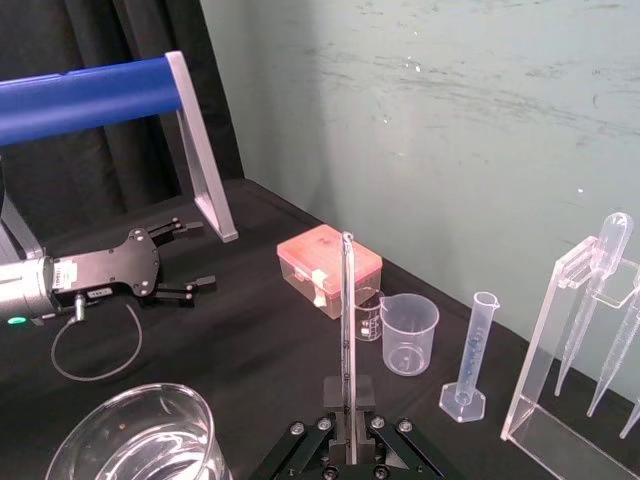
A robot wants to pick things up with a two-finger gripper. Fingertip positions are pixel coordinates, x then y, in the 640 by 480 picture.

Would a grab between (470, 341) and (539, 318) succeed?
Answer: No

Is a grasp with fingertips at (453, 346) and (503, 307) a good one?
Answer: Yes

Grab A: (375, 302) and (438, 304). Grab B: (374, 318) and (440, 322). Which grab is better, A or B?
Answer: B

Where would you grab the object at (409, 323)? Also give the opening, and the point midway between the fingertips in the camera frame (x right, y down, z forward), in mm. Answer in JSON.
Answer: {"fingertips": [[368, 331], [447, 332]], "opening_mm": 78, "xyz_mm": [85, 87, 397]}

